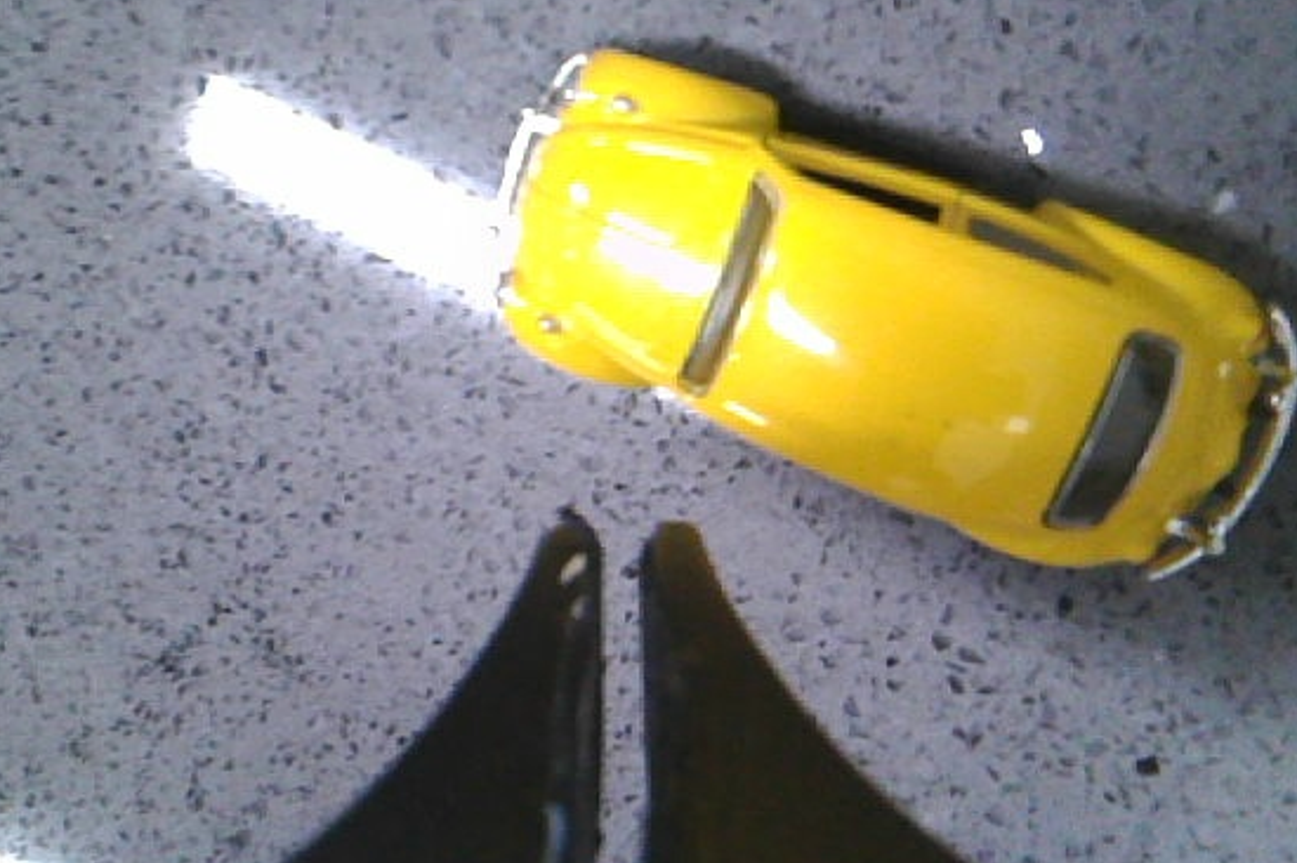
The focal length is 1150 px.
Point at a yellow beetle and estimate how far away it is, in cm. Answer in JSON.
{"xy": [1048, 380], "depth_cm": 14.1}
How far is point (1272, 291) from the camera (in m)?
0.167
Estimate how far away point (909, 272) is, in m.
0.142
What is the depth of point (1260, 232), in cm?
16.6
